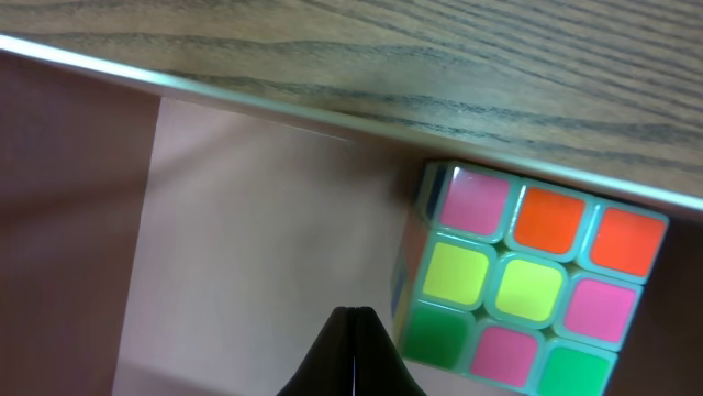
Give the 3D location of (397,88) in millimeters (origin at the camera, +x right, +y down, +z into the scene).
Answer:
(20, -44, 144)

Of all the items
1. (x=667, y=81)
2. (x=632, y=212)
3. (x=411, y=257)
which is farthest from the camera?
(x=667, y=81)

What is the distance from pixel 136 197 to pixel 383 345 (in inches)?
5.10

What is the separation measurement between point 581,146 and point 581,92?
21mm

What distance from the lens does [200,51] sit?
14.9 centimetres

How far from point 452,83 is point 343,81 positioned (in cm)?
4.4

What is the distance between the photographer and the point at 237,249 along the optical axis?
0.511 feet

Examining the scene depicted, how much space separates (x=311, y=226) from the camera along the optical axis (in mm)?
152

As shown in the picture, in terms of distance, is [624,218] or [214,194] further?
[214,194]

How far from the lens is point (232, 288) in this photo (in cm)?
15.8

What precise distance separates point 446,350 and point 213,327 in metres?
0.110

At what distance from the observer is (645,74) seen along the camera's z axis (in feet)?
0.446

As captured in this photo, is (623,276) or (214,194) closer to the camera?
(623,276)

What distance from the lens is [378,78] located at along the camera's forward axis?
0.474ft

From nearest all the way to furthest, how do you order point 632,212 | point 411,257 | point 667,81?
1. point 632,212
2. point 411,257
3. point 667,81

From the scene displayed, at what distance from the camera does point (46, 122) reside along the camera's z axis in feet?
0.335

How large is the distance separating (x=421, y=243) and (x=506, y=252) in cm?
2.2

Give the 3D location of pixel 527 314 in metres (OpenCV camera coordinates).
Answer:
(0.046, 0.030, 0.091)

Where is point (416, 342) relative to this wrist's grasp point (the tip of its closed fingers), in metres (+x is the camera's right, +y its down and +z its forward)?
(0.019, 0.005, 0.002)

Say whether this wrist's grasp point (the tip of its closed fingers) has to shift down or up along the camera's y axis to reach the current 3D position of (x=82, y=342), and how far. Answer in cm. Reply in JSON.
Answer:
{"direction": "down", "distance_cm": 2.3}

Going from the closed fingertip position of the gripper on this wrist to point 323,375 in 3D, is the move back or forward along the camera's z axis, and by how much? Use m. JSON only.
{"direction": "back", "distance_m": 0.035}

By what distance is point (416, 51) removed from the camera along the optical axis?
142mm

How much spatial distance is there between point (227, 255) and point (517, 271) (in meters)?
0.117

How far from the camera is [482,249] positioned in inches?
3.59

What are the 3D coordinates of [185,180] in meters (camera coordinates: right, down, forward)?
(-0.071, -0.007, 0.154)

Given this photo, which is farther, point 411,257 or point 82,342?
point 82,342

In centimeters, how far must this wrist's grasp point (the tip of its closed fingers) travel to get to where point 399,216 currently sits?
6.3
